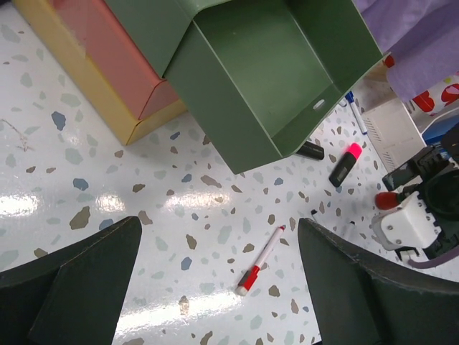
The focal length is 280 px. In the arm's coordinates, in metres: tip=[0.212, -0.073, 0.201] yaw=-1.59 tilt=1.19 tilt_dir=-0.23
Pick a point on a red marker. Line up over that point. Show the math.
Red marker: at (251, 276)
Going straight down, the gripper lands at: (142, 241)
Offset right in the picture ≈ 0.136 m
Offset up in the picture ≈ -0.038 m
Picture right, in the arm's axes = (cos(yaw), sin(yaw)) = (cos(-1.59), sin(-1.59)) = (-0.019, -1.000)
Picture up, in the arm's axes = (-sin(yaw), cos(yaw)) = (1.000, -0.019)
Move = offset right × picture right + offset up × picture up = 0.136 × (-0.019, -1.000) + (-0.038) × (1.000, -0.019) = (-0.041, -0.135) m
New position = tip + move = (0.212, -0.073) + (-0.041, -0.135) = (0.171, -0.208) m
Length of the move = √((-0.041)² + (-0.135)²) = 0.141 m
Lined up before the move (within 0.02 m)? 0.141 ≥ 0.02, so no
